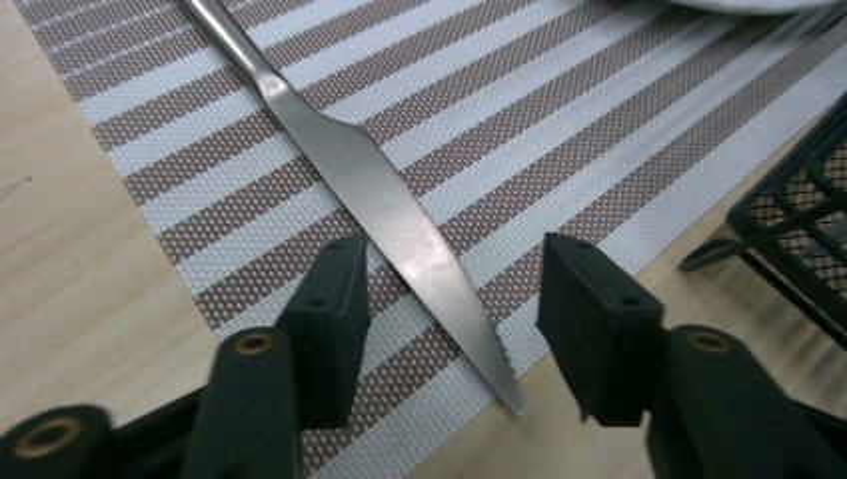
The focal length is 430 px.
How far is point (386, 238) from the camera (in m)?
0.130
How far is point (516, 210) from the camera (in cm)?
14.0
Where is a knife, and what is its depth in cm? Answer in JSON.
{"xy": [384, 214], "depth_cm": 13.3}
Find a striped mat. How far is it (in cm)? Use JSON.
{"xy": [560, 128], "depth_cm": 15.5}
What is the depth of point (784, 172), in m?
0.102
